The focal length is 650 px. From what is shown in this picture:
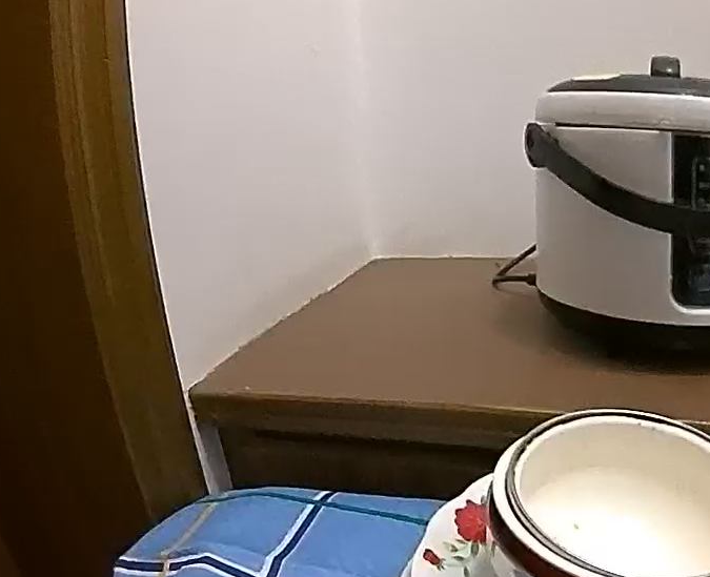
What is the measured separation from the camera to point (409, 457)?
1.366 ft

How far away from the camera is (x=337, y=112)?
27.71 inches

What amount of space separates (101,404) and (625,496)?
12.49 inches

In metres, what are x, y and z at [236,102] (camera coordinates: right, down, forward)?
(-0.100, -0.158, 0.522)

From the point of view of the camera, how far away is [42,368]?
408 mm

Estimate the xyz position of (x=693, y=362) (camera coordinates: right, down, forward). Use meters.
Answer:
(0.241, 0.045, 0.418)

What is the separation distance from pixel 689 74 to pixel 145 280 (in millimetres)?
592

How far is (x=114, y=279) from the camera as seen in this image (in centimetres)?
38.9

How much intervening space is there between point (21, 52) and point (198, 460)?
0.315 m

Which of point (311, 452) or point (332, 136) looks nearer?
point (311, 452)

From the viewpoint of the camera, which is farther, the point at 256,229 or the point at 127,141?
the point at 256,229

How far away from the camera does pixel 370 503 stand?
373 millimetres

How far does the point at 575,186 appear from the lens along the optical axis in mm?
411

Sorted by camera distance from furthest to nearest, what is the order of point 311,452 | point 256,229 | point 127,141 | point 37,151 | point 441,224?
point 441,224, point 256,229, point 311,452, point 127,141, point 37,151

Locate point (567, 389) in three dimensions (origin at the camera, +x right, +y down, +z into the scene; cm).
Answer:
(13.7, 6.3, 39.8)

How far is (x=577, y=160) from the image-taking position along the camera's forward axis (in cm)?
41.0

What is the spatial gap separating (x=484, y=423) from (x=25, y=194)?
1.064 ft

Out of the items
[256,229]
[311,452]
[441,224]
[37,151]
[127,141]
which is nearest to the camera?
[37,151]

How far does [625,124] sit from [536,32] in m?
0.356

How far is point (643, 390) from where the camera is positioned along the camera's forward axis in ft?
1.263

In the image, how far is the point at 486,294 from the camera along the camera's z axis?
0.616 metres

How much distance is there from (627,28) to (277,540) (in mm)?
632

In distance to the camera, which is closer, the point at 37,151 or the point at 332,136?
the point at 37,151
